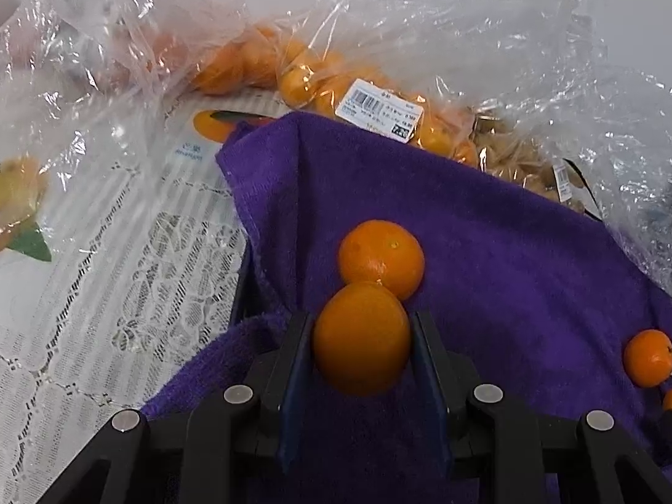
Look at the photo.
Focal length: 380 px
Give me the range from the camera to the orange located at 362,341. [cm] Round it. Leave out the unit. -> 10
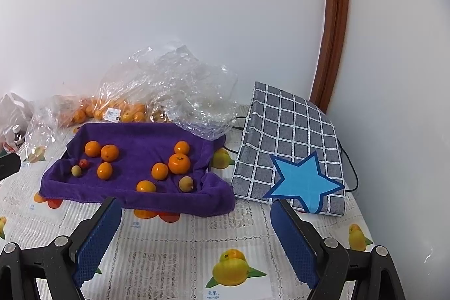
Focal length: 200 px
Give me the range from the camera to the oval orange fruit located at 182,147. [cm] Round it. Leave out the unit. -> 43
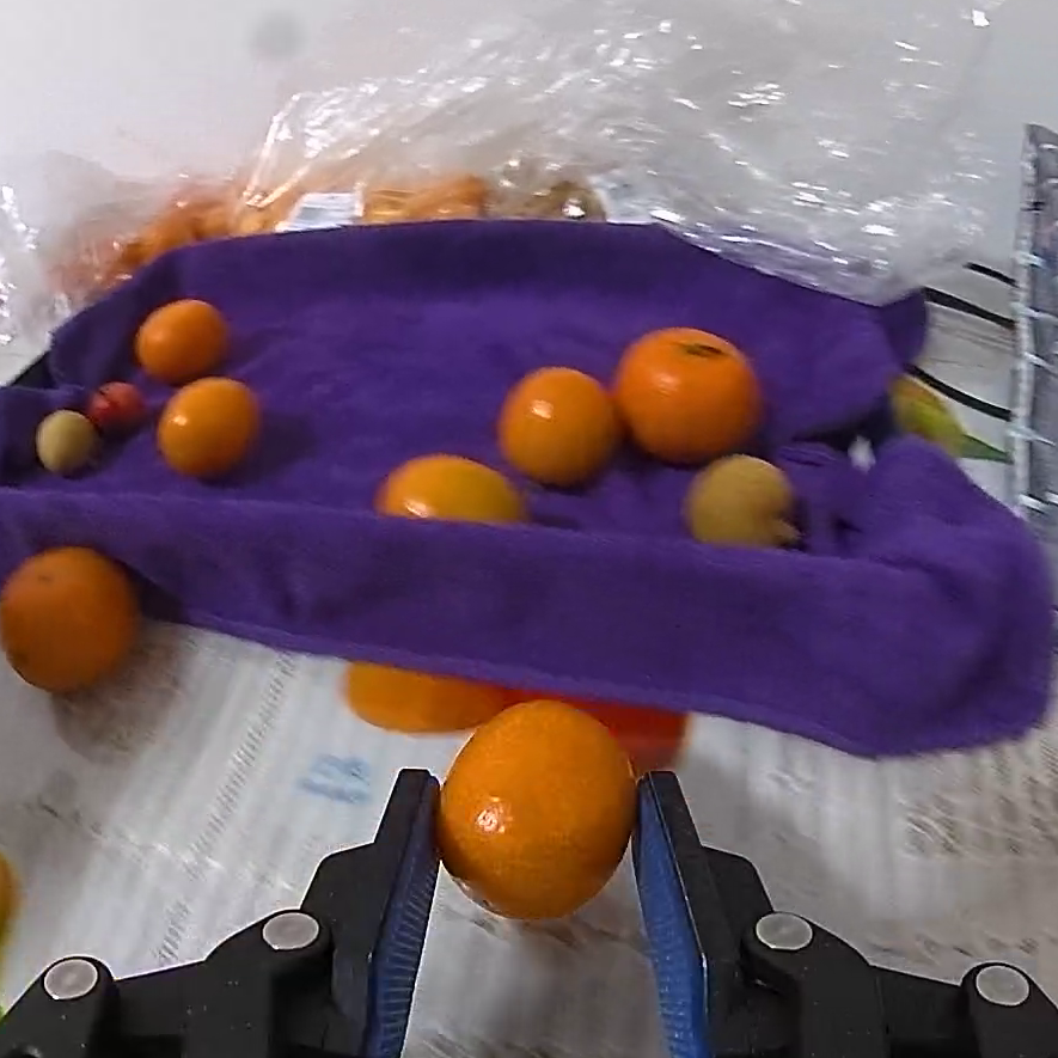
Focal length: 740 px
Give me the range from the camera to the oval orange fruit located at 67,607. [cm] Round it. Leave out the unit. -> 16
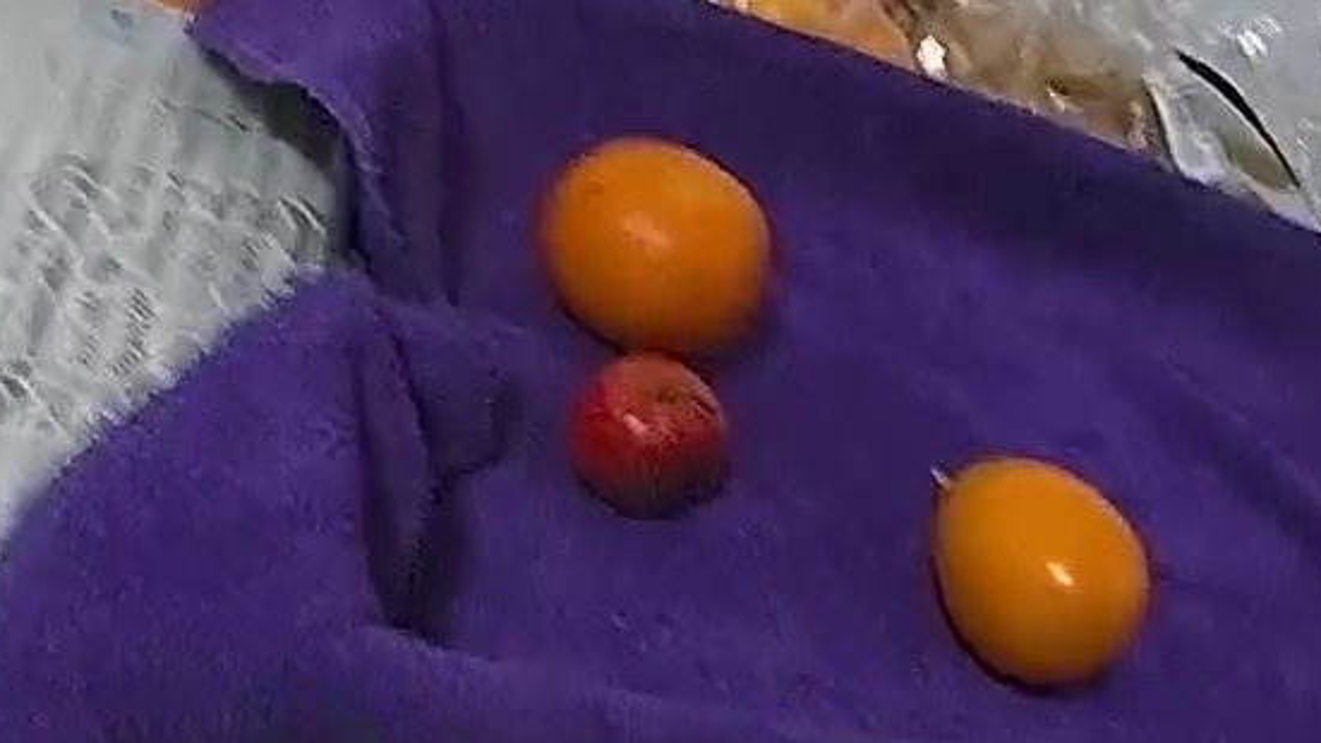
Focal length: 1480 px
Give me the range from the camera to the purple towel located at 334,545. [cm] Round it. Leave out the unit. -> 15
